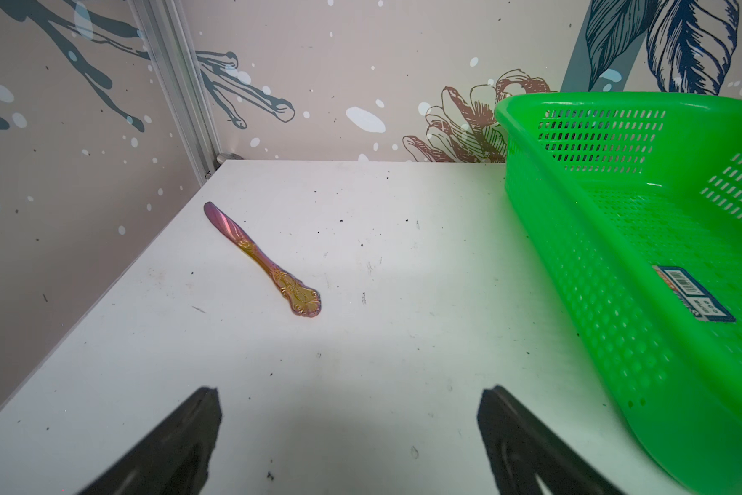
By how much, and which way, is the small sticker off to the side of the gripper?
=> right: 28.1 centimeters
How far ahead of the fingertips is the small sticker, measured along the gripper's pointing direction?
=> 13.4 centimeters
